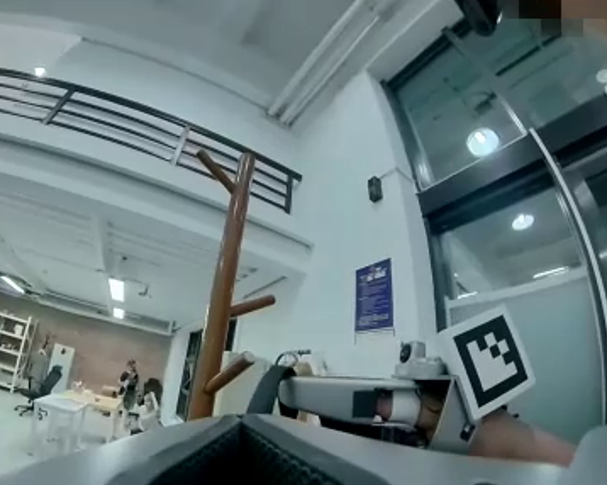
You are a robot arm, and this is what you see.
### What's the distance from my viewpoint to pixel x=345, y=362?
1223 mm.

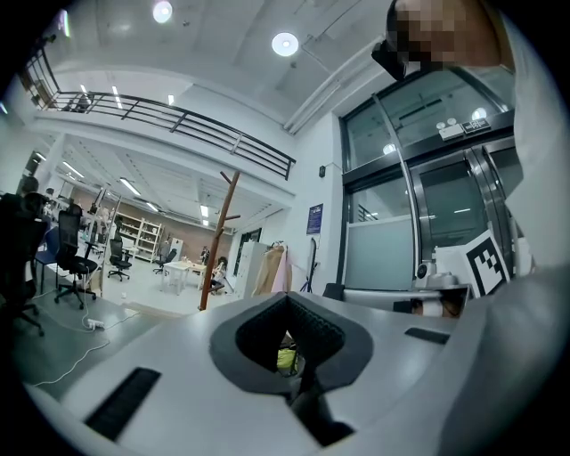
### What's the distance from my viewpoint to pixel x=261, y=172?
2487 mm.

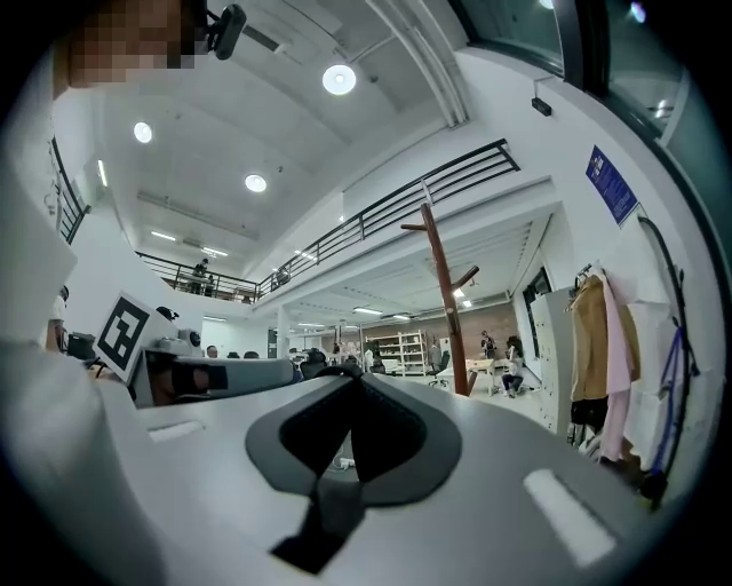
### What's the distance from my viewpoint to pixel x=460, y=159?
2090 mm.

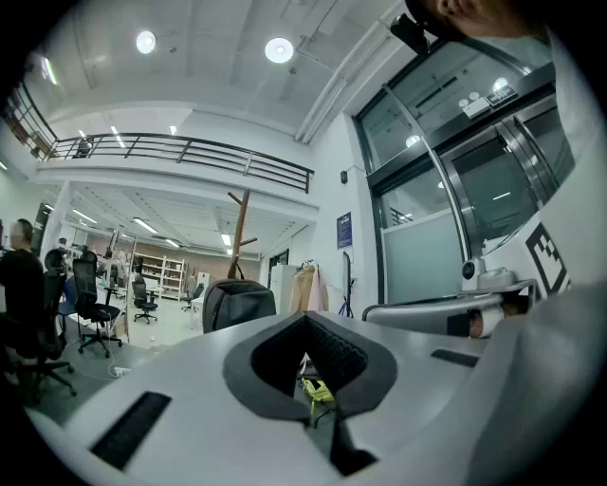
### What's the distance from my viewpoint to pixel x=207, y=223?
3461 mm.

